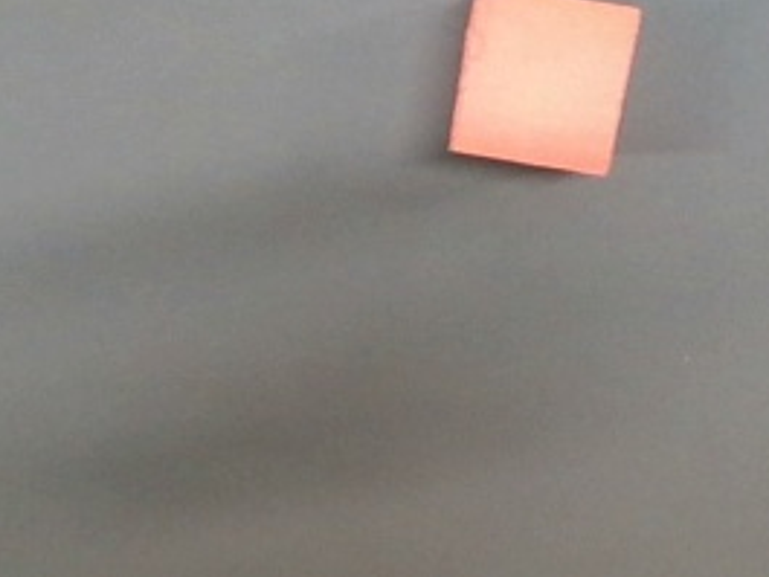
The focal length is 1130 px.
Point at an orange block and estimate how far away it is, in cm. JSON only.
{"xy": [547, 79], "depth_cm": 42.1}
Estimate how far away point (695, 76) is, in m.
0.460
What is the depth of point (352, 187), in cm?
47.6
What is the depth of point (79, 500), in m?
0.518
